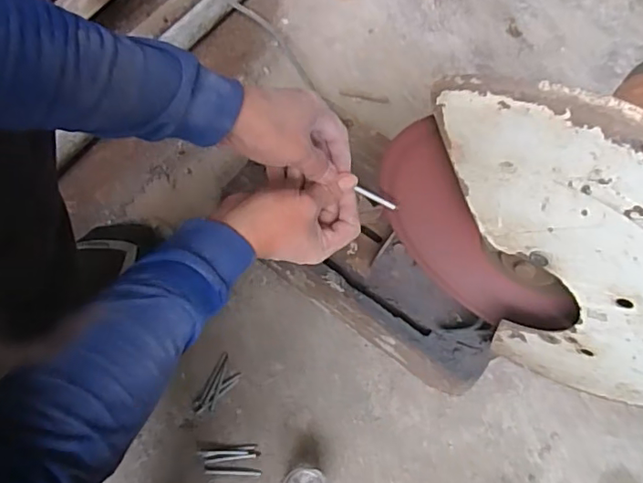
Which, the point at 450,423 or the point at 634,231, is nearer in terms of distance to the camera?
the point at 634,231

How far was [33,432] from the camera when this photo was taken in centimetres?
32.4

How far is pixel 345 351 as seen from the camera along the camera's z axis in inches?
31.21

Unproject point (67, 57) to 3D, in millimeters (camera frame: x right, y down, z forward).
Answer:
(-167, -121, 347)

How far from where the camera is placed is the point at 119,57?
0.36m

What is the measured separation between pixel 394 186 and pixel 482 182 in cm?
15.4

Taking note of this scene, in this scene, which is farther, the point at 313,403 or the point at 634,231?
the point at 313,403

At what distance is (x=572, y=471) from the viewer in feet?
2.50

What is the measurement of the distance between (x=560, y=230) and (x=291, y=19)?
2.679 ft

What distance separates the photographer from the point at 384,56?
3.354 feet

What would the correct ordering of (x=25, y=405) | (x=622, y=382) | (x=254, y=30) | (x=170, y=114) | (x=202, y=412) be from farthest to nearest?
(x=254, y=30), (x=202, y=412), (x=622, y=382), (x=170, y=114), (x=25, y=405)

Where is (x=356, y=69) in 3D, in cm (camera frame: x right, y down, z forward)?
(6.4, -31.9, 100.4)

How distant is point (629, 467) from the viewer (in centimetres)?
77.0

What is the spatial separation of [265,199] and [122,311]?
14.7cm

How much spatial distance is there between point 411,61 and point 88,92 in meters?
0.79

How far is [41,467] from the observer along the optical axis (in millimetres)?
311

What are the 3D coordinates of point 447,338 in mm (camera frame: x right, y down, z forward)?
(167, 129, 737)

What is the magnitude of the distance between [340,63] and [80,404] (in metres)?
0.82

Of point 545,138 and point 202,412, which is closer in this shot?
point 545,138

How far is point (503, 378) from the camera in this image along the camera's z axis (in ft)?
2.64

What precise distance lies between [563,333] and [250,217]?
28.1 cm

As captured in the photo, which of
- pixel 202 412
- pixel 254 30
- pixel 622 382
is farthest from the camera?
pixel 254 30

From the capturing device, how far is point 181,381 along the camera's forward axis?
758mm
